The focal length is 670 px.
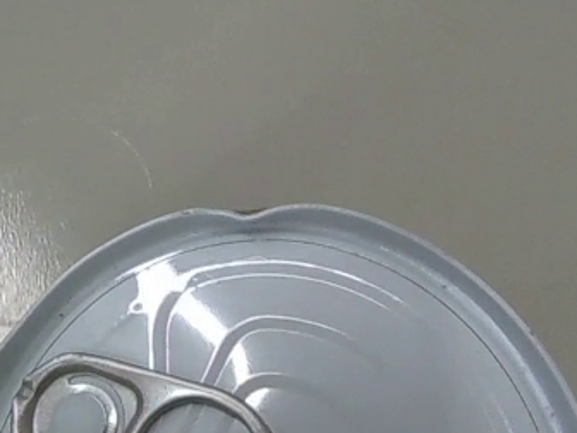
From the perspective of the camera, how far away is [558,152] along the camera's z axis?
0.174 metres

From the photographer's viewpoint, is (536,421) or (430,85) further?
(430,85)

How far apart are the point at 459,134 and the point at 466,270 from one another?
0.102 meters

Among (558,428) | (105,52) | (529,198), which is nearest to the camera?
(558,428)

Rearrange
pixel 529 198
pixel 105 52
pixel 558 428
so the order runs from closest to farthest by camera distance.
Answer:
pixel 558 428 → pixel 529 198 → pixel 105 52

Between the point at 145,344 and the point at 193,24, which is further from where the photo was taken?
the point at 193,24

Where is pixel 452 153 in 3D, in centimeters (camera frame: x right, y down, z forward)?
(4.2, -1.6, 17.5)

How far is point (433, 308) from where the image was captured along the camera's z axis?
3.23 inches

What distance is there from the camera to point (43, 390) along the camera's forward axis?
80 mm

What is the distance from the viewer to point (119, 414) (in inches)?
3.07

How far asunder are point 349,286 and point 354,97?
0.356 ft

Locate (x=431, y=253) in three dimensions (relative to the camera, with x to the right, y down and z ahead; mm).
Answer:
(17, 5, 83)

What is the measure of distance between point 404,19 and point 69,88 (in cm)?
9.9

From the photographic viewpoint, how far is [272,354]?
81mm

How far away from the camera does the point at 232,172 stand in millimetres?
173

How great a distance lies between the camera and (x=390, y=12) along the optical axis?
198 mm

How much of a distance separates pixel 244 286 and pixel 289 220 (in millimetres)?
10

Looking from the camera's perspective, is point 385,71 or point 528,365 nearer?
point 528,365

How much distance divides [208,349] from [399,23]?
14.1 cm

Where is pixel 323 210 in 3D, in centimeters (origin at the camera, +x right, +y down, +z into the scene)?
(0.4, -0.1, 8.6)

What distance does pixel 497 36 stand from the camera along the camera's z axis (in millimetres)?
193

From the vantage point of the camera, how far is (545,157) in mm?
174

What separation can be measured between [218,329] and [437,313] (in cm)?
2.6
